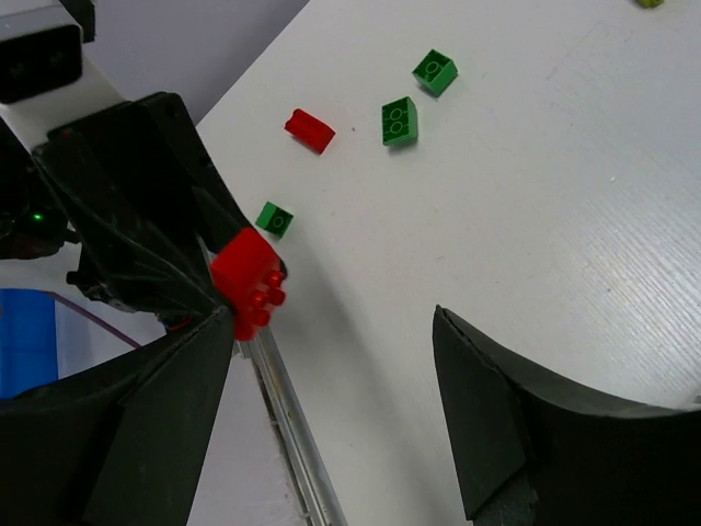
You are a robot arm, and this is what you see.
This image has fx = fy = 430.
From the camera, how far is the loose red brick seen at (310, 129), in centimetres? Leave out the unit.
51.3

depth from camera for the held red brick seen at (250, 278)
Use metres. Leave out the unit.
0.217

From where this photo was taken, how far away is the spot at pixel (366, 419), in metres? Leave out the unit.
0.398

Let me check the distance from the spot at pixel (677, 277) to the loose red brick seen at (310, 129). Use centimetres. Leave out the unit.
39.1

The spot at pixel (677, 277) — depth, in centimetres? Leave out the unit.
29.9

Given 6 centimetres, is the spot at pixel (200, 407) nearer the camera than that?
no

